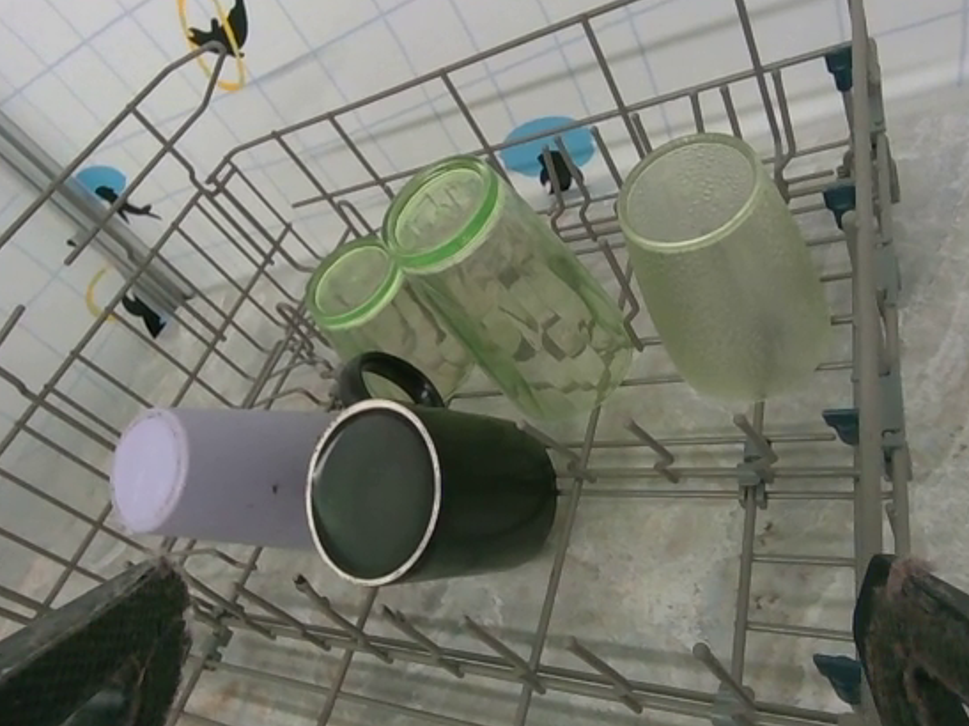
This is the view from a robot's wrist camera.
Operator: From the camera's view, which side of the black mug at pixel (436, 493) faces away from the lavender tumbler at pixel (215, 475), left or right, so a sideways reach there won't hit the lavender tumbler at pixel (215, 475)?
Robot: right
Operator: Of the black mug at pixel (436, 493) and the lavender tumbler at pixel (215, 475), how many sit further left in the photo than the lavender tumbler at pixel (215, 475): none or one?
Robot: none
